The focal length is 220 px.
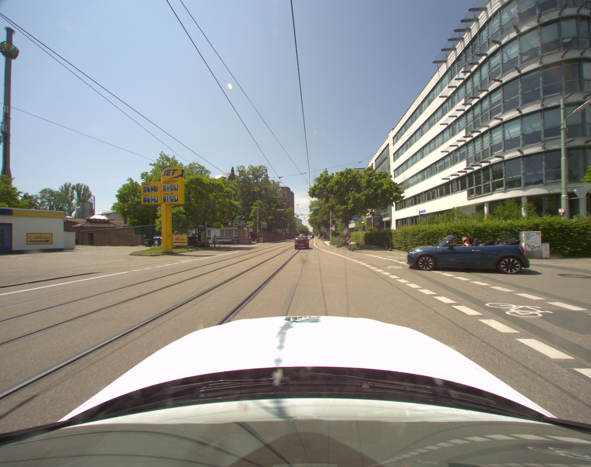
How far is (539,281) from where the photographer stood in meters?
6.44

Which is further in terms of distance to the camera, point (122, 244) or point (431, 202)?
point (122, 244)

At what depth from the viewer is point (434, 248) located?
28.6 feet

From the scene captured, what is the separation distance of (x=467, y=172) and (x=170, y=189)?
1132 inches

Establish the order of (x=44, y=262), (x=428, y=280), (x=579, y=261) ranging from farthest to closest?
(x=44, y=262) > (x=579, y=261) > (x=428, y=280)

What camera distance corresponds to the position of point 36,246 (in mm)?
23690

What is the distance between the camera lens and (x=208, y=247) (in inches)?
1072

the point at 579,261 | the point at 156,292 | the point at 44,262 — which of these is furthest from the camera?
the point at 44,262

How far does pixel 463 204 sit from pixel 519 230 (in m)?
12.6

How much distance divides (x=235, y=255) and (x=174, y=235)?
9.33 metres

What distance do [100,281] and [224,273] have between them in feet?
14.9

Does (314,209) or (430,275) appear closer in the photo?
(430,275)

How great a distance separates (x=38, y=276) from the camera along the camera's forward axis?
10.0m

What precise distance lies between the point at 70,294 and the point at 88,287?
3.05 ft

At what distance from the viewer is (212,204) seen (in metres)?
32.4

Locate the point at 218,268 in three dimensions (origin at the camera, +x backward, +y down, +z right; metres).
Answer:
(-11.12, 1.80, -4.10)

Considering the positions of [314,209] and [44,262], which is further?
[314,209]

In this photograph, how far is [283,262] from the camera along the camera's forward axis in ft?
43.8

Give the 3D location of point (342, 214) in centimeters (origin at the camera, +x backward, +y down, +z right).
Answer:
(-2176, -175, 423)

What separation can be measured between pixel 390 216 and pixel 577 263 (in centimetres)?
3508

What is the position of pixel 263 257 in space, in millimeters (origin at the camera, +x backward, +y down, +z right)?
(-16511, 1874, -2692)

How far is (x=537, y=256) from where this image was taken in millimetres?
11180

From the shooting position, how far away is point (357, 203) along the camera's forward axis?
20388mm
